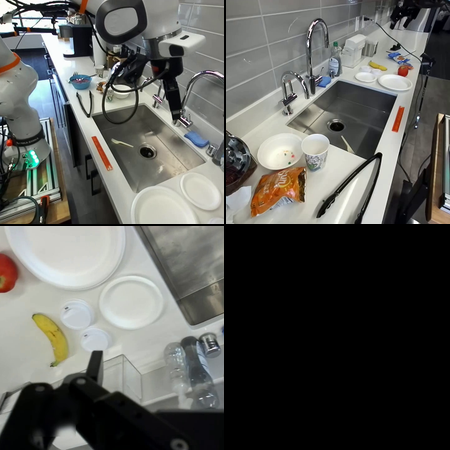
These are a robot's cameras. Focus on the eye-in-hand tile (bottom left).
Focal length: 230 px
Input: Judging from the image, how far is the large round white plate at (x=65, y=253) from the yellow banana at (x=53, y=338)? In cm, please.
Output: Around 22.1 cm
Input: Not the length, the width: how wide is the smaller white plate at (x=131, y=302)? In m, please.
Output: Around 0.149 m
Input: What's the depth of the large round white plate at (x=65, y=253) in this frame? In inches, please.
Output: Around 18.3 in
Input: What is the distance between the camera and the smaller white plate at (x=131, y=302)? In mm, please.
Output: Around 538 mm
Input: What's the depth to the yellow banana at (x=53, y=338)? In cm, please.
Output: Around 58.9 cm
